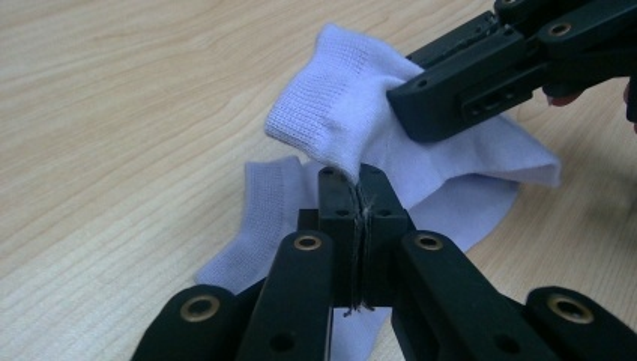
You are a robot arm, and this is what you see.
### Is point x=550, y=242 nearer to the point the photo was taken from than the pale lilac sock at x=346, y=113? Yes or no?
no

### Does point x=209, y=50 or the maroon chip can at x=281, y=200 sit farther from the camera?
not in the image

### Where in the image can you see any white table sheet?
not found

